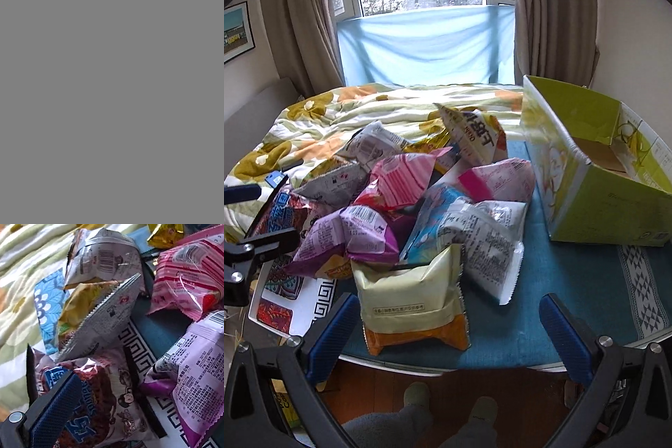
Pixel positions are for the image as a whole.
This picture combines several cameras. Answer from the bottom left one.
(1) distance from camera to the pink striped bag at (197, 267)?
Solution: 18.0 centimetres
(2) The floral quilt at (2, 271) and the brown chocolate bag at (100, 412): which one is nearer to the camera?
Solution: The brown chocolate bag
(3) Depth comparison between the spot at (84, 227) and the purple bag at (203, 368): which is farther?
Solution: The spot at (84, 227)
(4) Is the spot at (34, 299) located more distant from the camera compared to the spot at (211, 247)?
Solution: Yes
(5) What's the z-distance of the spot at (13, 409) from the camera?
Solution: 55.4 centimetres
